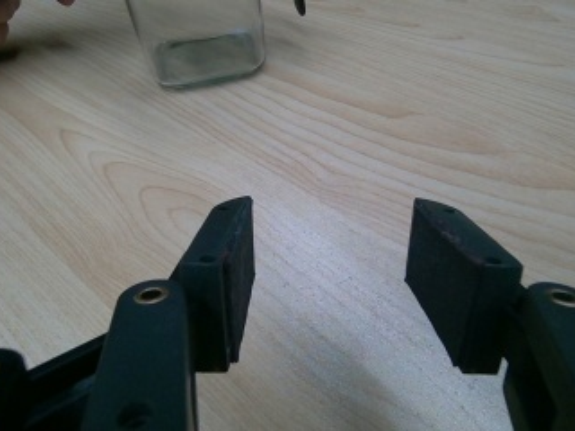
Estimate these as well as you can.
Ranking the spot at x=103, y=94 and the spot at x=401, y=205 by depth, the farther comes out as the spot at x=103, y=94.
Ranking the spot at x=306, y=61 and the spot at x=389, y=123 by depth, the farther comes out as the spot at x=306, y=61.
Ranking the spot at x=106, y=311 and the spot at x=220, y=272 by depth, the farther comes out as the spot at x=106, y=311.
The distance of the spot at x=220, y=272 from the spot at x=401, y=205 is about 118 millimetres.
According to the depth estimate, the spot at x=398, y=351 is 130 millimetres from the camera.
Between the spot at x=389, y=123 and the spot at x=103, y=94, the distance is 175 millimetres.
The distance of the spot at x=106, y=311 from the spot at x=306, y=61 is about 191 millimetres.
